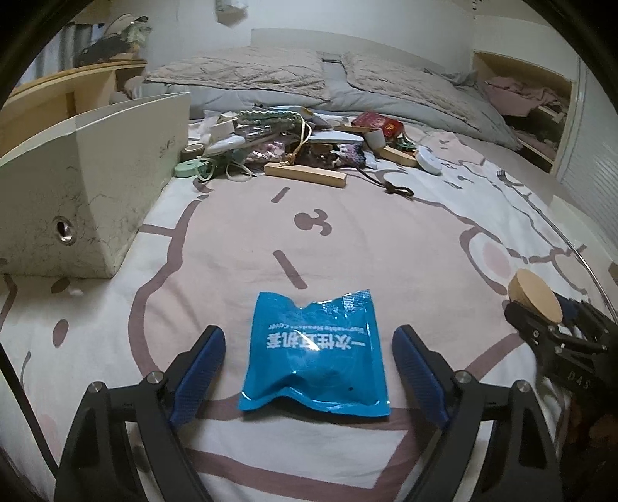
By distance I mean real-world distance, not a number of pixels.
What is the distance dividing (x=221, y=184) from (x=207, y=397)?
0.221 metres

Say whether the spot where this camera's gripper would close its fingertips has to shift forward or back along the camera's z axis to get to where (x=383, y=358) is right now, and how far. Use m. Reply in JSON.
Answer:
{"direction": "back", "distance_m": 0.022}

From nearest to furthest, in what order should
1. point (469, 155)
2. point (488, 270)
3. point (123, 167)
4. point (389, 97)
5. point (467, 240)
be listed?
point (123, 167)
point (488, 270)
point (467, 240)
point (469, 155)
point (389, 97)

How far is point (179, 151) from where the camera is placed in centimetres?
28.8

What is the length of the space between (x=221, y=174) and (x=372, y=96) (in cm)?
80.4

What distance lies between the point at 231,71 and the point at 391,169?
2.396 ft

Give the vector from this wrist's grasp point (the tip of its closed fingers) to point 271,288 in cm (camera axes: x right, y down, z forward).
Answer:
(-2.1, -2.1, 0.9)

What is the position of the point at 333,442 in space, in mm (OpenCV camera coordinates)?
(11, 74, 78)

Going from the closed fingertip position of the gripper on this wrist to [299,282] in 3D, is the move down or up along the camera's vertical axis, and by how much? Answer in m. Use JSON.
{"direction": "up", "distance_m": 0.024}

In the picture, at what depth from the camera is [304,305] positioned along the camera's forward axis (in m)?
0.132

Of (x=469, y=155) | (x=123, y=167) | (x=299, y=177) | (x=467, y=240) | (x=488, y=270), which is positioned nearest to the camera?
(x=123, y=167)

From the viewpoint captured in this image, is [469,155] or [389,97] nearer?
[469,155]

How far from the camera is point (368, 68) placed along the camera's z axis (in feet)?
2.372

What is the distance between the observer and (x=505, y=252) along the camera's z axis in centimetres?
19.0

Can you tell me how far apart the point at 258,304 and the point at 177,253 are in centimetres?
8.0

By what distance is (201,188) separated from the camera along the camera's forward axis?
0.236 meters

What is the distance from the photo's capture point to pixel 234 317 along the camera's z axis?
0.121 meters

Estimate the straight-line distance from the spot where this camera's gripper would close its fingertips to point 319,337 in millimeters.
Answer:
30

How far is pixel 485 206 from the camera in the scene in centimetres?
26.1

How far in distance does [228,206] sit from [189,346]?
13.9 centimetres

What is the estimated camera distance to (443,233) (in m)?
0.197

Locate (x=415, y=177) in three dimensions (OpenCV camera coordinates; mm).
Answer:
(157, -126, 302)

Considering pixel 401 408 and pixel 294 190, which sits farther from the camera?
pixel 294 190

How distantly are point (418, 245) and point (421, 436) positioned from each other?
14.3 centimetres

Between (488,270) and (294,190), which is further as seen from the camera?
(294,190)

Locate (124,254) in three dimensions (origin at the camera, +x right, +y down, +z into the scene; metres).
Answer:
(-0.150, -0.008, 0.153)

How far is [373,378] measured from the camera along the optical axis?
0.092 m
